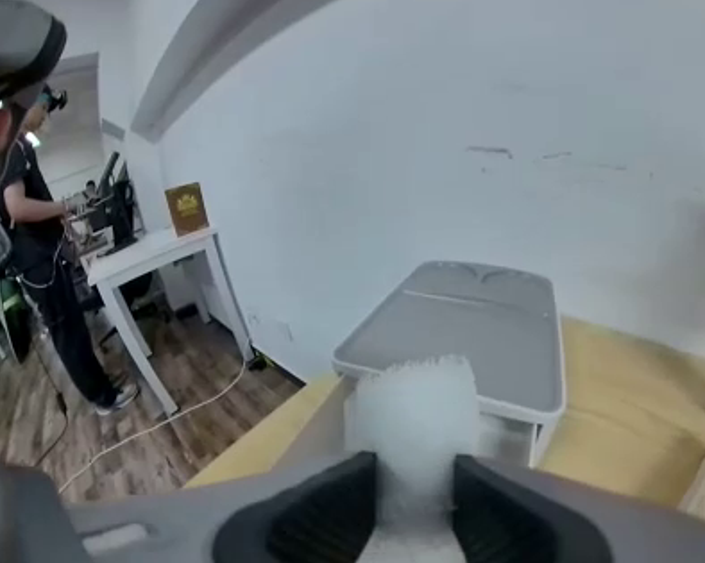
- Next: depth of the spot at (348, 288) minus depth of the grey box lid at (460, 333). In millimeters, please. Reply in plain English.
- It's 543 mm farther away.
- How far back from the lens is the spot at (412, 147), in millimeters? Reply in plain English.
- The camera is 527 mm from the spot at (412, 147).
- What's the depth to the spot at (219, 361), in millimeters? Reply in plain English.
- About 1594 mm.
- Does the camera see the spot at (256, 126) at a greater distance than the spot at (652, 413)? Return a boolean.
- True
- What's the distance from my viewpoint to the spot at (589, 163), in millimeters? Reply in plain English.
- Maybe 314 mm.
